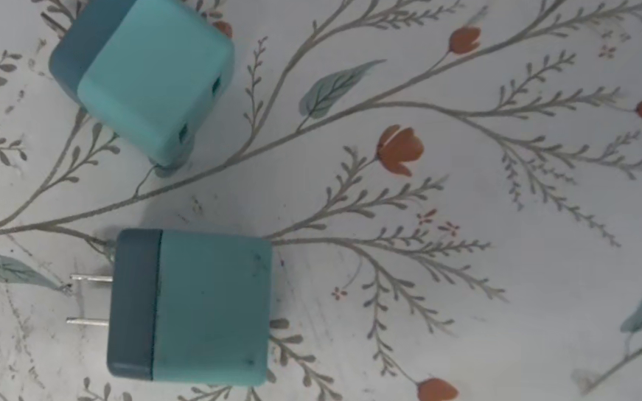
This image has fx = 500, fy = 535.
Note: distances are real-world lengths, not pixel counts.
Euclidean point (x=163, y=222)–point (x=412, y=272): 3.3 inches.
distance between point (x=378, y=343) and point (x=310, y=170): 2.3 inches.
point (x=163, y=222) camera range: 6.4 inches.
